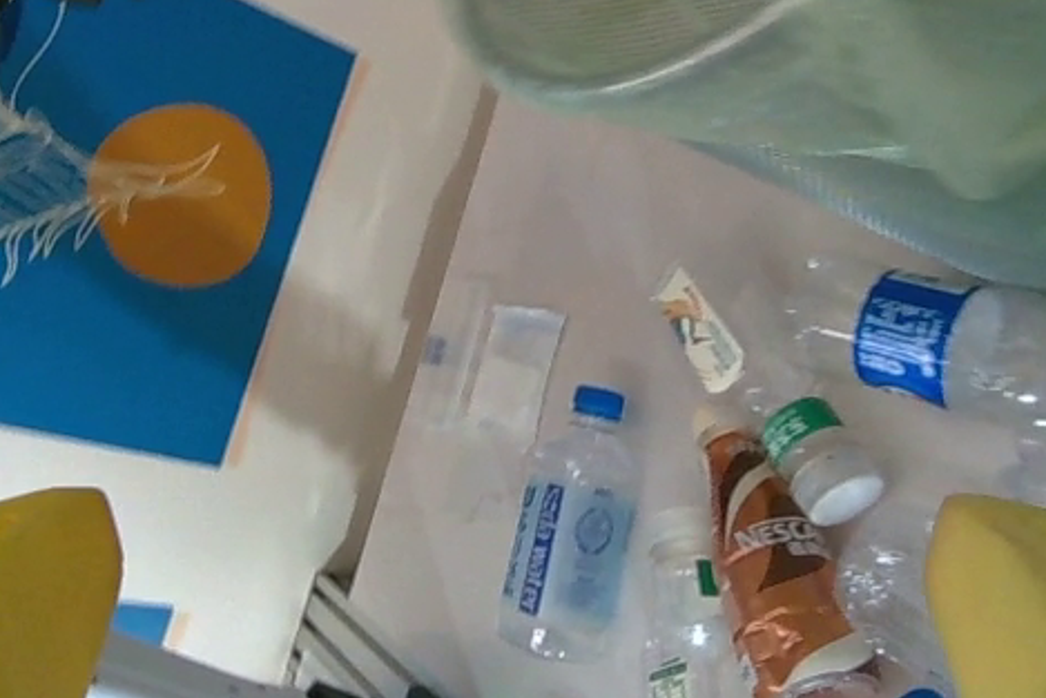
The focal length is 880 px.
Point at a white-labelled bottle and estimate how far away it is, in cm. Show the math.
Pixel: (563, 587)
Opposite edges: (546, 657), (606, 389)
Span in the image = √((606 − 546)² + (657 − 389)²) = 275 px
Actual span ≈ 16.0 cm
Depth = focal length × actual span / span in the image = 880 × 16.0 / 275 = 51.2 cm
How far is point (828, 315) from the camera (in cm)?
41.3
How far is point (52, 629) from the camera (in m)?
0.083
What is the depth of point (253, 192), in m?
0.807
